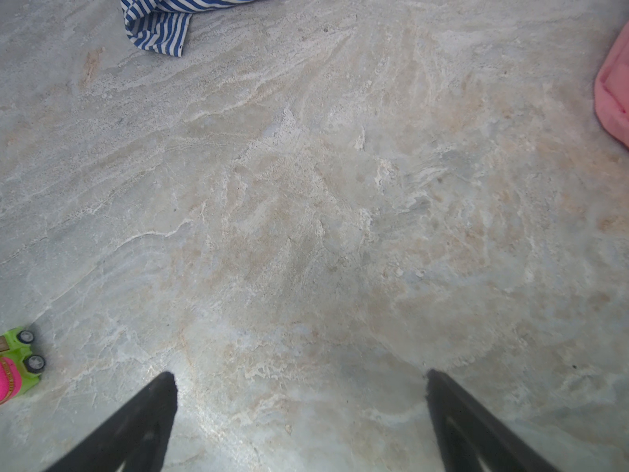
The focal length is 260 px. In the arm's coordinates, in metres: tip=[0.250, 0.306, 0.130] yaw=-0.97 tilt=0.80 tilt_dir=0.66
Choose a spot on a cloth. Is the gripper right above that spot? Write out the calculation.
Cloth: pixel (157, 28)
Where the gripper would land: (311, 357)
Error right in the image ≈ -0.171 m
Error up in the image ≈ 0.328 m
Image right, in the arm's axes = (cos(yaw), sin(yaw)) = (cos(-0.97), sin(-0.97)) = (0.565, -0.825)
Image up, in the arm's axes = (-sin(yaw), cos(yaw)) = (0.825, 0.565)
Move = error right × image right + error up × image up = -0.171 × (0.565, -0.825) + 0.328 × (0.825, 0.565) = (0.174, 0.326) m
Goal = tip + move = (0.250, 0.306) + (0.174, 0.326) = (0.424, 0.632) m
Distance to move = √(0.174² + 0.326²) = 0.370 m
Lined up (within 0.02 m)? 0.370 ≥ 0.02, so no
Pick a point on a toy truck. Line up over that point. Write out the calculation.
Toy truck: pixel (2, 368)
Where the gripper would land: (311, 357)
Error right in the image ≈ -0.221 m
Error up in the image ≈ -0.004 m
Image right, in the arm's axes = (cos(yaw), sin(yaw)) = (cos(-0.97), sin(-0.97)) = (0.565, -0.825)
Image up, in the arm's axes = (-sin(yaw), cos(yaw)) = (0.825, 0.565)
Move = error right × image right + error up × image up = -0.221 × (0.565, -0.825) + (-0.004) × (0.825, 0.565) = (-0.128, 0.180) m
Goal = tip + move = (0.250, 0.306) + (-0.128, 0.180) = (0.122, 0.486) m
Distance to move = √((-0.128)² + 0.180²) = 0.221 m
Lined up before the move (within 0.02 m)? 0.221 ≥ 0.02, so no
